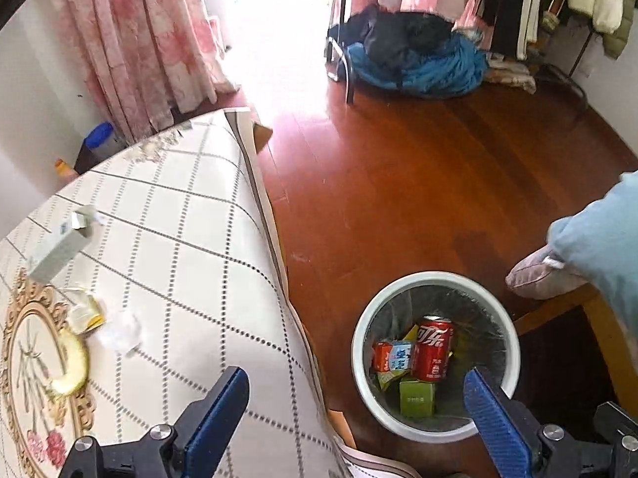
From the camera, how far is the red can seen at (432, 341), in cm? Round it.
50cm
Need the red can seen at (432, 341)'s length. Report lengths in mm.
115mm
